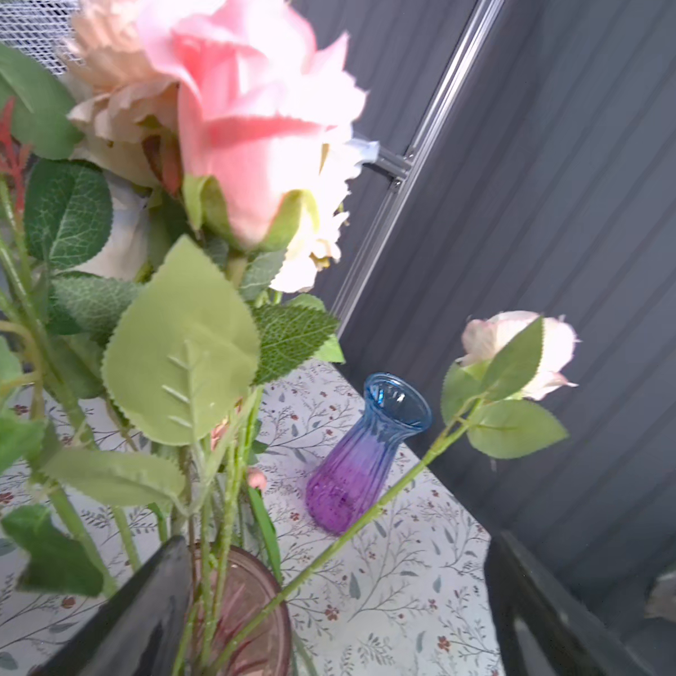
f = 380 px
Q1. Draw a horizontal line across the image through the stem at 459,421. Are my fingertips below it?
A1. Yes.

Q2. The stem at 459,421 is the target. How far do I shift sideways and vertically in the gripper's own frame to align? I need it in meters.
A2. Right by 0.081 m / down by 0.067 m.

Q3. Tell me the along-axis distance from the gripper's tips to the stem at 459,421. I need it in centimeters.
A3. About 13.5 cm.

